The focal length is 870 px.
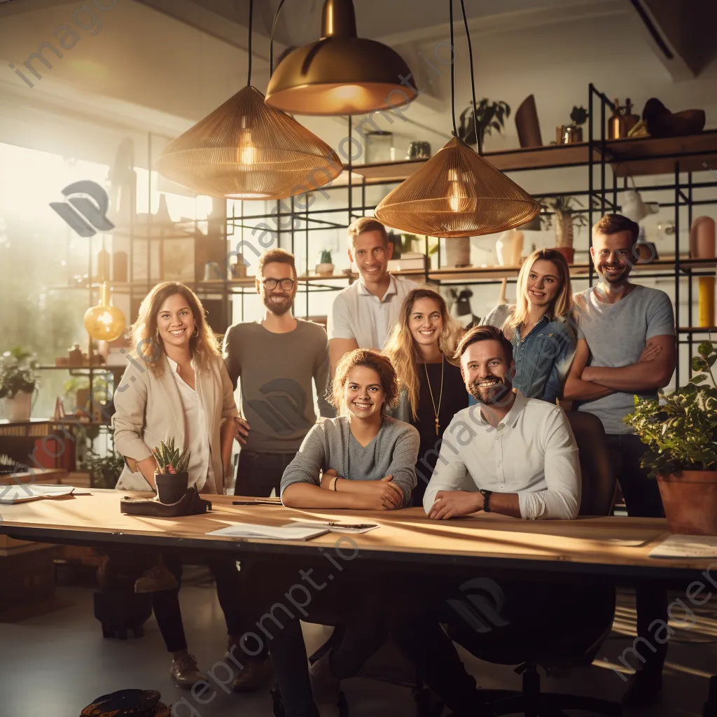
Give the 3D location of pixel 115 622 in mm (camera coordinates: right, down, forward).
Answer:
(-1123, 1220, 4012)

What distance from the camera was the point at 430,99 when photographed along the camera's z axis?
7.24 m

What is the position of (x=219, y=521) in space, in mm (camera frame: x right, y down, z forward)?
(-404, 473, 2520)

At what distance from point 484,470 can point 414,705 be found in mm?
1056

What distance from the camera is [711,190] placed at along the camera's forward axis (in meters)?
7.16

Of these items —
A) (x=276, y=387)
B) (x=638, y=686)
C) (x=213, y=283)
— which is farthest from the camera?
(x=213, y=283)

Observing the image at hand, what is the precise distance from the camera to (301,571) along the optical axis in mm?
2535

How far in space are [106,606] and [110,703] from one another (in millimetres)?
1582

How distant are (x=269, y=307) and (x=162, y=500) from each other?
4.16 feet

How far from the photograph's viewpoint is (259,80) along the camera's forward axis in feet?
24.0

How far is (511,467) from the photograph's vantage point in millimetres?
2627

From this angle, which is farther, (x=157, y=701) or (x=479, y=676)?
(x=479, y=676)

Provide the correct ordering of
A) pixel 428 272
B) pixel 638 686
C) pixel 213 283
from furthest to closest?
pixel 213 283
pixel 428 272
pixel 638 686

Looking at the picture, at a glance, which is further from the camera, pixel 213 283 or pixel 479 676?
pixel 213 283

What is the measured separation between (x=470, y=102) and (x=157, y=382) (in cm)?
486

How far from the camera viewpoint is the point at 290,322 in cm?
381

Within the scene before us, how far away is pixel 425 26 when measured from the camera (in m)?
6.01

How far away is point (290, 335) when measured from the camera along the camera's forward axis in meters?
3.78

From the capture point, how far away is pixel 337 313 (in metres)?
3.84

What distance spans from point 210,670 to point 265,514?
48.0 inches

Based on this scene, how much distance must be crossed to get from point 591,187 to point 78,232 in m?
4.08

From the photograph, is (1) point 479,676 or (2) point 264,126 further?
(1) point 479,676

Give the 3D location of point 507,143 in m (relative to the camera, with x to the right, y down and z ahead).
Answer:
(1.37, -1.97, 7.97)
